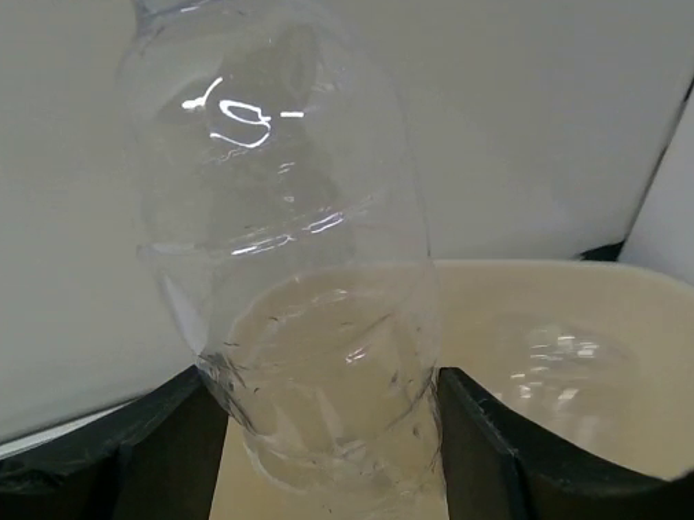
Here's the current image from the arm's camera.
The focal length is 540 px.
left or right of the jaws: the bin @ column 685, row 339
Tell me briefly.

The bin @ column 685, row 339? right.

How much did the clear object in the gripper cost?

I can't tell its price from the photo.

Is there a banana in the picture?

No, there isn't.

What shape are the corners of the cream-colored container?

The visible corner of the container is rounded.

